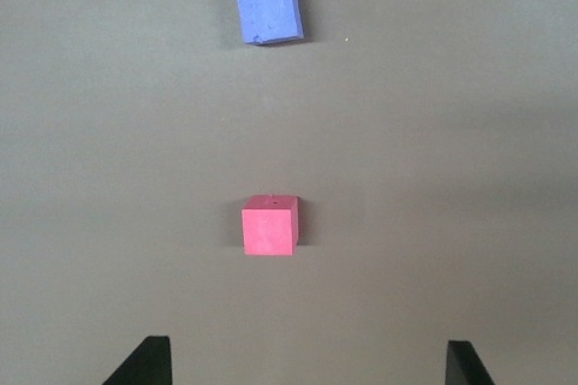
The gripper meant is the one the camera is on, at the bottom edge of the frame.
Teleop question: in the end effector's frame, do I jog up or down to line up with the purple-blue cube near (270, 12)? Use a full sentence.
In the end effector's frame, pointing straight at the purple-blue cube near (270, 12) requires the gripper to move up.
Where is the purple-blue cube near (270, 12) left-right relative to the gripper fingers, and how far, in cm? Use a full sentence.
The left/right displacement of the purple-blue cube near (270, 12) relative to the tool tip is 6.4 cm left.
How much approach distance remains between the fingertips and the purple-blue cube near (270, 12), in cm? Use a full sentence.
Along the gripper's pointing direction, the purple-blue cube near (270, 12) lies ahead of the fingertips by 35.8 cm.
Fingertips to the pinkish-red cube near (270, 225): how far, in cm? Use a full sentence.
Distance from the claw tips to the pinkish-red cube near (270, 225) is estimated at 40.9 cm.
